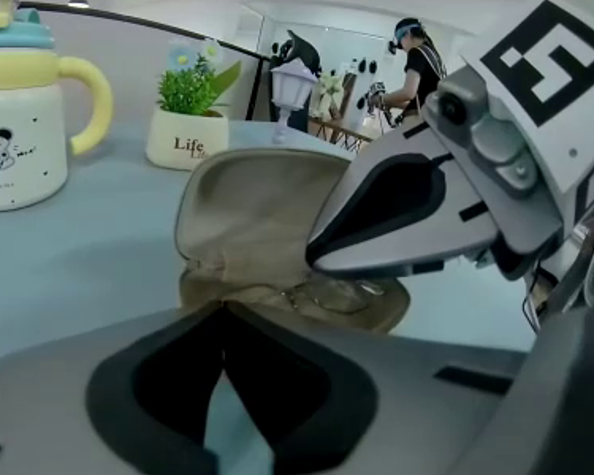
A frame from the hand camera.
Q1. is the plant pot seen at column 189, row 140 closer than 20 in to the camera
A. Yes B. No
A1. A.

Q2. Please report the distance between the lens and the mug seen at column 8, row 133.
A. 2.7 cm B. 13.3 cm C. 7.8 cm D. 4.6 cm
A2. C.

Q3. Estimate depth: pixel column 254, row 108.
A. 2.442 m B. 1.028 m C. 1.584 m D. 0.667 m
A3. B.

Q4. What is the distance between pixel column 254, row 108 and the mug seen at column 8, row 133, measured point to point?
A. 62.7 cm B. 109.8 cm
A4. B.

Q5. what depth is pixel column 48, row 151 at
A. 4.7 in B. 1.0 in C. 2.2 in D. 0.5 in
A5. A.

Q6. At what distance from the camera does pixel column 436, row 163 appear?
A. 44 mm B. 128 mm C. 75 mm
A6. B.

